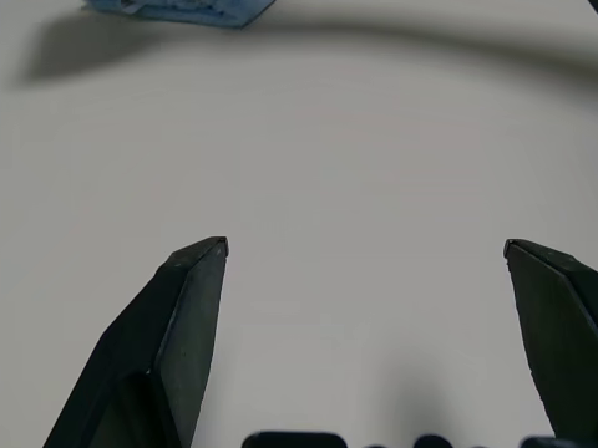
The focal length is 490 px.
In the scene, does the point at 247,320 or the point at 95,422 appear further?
the point at 247,320

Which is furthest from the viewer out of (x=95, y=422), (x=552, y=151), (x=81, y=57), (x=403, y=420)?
(x=81, y=57)

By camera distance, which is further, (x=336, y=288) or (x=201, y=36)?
(x=201, y=36)

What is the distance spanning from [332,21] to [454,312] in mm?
318

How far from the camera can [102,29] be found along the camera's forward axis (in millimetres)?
439

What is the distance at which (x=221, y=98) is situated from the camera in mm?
338

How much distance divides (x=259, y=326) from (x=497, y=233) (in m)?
0.121

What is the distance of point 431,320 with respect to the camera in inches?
7.86

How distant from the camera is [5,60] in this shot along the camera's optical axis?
39.7 centimetres

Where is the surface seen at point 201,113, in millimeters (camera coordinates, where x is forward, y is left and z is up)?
(323, 64, 72)

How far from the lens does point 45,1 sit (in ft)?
1.639

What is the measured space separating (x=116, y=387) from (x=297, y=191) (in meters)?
0.195

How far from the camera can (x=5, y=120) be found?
329 millimetres

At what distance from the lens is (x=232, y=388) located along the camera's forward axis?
0.594 ft

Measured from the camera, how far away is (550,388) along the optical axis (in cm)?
9.7

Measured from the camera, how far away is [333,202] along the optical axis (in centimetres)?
25.4

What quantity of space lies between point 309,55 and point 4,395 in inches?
11.83

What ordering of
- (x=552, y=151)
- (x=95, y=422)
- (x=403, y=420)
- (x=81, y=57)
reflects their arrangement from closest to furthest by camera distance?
1. (x=95, y=422)
2. (x=403, y=420)
3. (x=552, y=151)
4. (x=81, y=57)

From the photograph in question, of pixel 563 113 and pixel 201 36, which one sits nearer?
pixel 563 113

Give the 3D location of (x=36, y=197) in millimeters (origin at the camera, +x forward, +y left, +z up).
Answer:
(268, 140, 14)

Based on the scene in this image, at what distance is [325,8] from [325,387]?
14.94 inches

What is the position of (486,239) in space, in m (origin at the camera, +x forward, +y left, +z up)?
(0.231, -0.089, -0.007)
